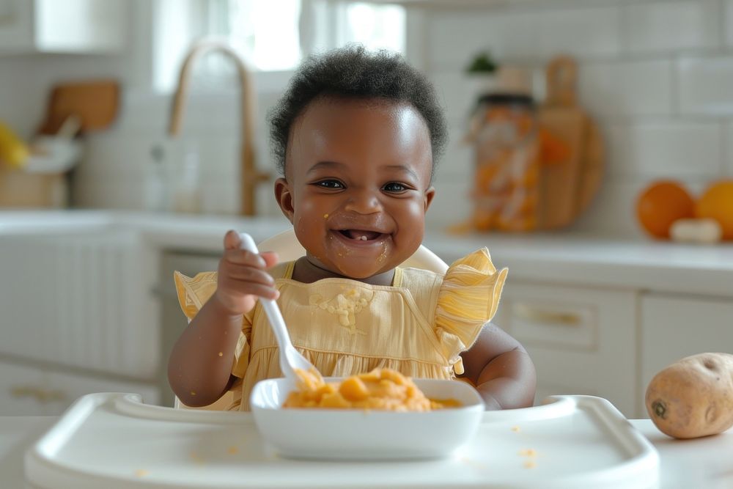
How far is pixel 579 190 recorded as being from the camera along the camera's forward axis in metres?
2.30

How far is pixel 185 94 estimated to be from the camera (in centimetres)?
264

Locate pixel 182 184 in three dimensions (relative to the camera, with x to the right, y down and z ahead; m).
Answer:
(-0.62, -0.20, 3.12)

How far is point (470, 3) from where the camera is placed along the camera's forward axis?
2.38 m

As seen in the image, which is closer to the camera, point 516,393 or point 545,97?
point 516,393

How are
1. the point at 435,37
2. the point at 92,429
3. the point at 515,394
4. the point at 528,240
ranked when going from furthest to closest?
the point at 435,37 > the point at 528,240 > the point at 515,394 > the point at 92,429

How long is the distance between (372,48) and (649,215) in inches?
41.9

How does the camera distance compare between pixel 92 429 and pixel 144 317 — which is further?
pixel 144 317

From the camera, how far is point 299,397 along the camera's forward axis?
667 millimetres

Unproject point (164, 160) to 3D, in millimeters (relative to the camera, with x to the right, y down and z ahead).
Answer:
(-702, -293, 3217)

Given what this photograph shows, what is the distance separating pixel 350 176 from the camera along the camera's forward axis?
0.93 meters

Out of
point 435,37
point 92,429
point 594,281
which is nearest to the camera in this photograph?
point 92,429

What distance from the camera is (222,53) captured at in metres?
3.00

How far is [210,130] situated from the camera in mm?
3168

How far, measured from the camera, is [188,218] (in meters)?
2.92

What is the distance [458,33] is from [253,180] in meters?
0.76

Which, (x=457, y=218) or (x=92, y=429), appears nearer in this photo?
(x=92, y=429)

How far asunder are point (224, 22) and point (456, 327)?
258cm

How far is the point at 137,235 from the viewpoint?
2344 millimetres

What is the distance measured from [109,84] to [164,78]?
22 centimetres

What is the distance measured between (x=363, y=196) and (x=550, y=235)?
1.37m

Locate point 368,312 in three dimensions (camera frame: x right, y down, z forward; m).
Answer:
(0.00, 0.07, 0.96)

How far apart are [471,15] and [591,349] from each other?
1.15 meters
